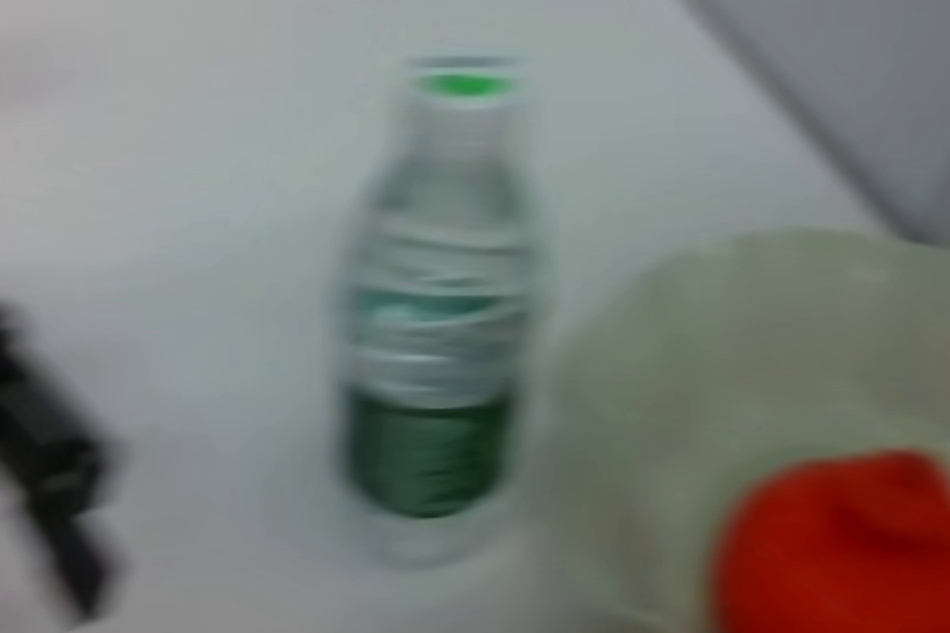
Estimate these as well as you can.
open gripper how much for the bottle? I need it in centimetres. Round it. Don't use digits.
five centimetres

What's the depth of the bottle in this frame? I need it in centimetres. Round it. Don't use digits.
thirty-two centimetres

